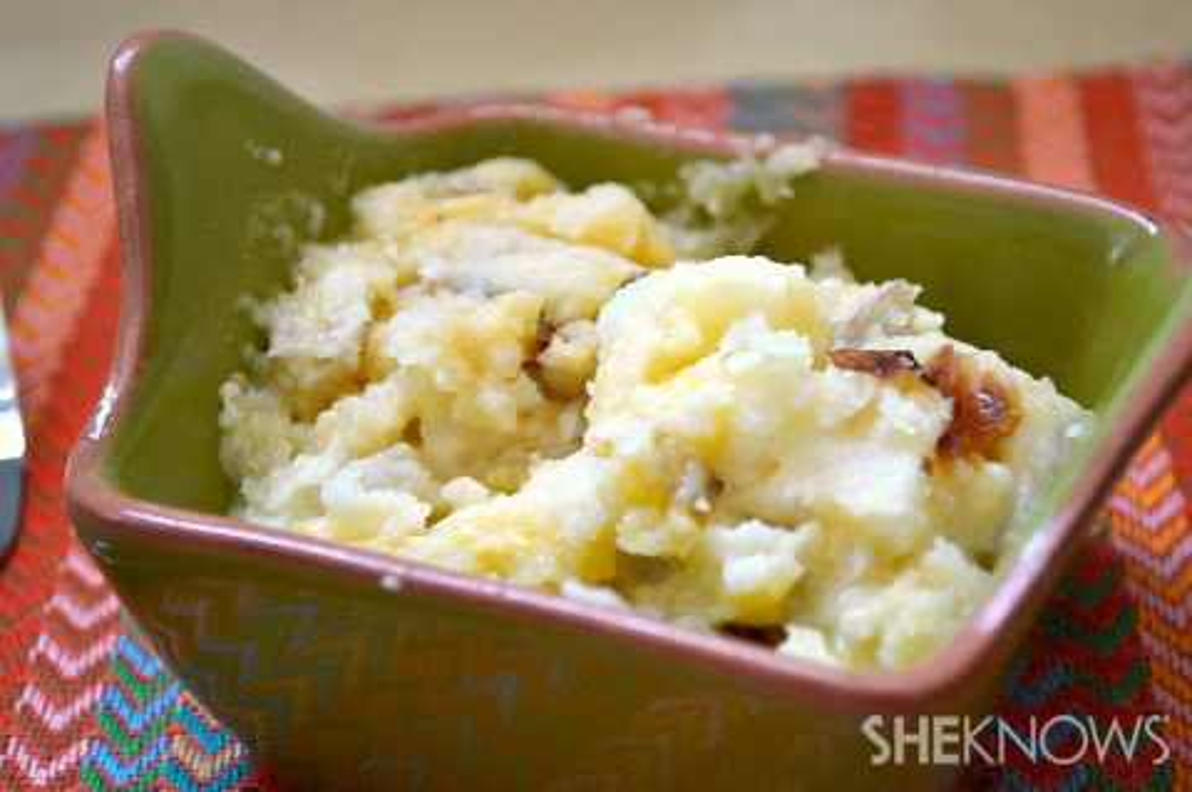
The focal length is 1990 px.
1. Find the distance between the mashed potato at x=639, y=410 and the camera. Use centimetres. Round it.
23
